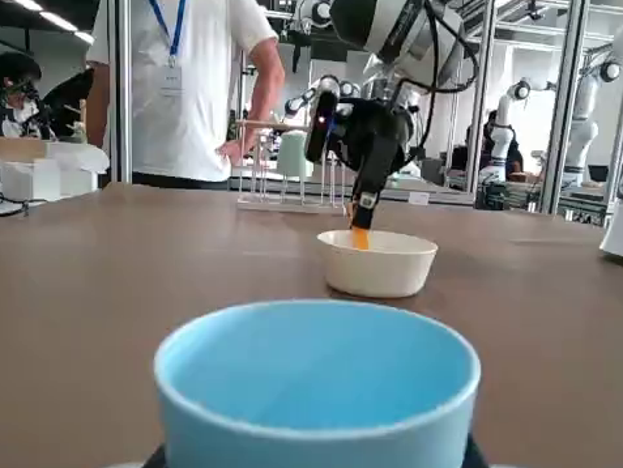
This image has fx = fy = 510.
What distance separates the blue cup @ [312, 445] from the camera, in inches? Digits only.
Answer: 3.2
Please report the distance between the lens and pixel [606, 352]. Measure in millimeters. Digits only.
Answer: 357
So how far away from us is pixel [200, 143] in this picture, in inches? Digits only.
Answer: 62.8
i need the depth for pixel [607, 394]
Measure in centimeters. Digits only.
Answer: 28.8
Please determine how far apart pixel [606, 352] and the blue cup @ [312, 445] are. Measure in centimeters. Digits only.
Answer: 35.8
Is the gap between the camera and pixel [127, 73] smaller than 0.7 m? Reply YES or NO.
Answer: NO
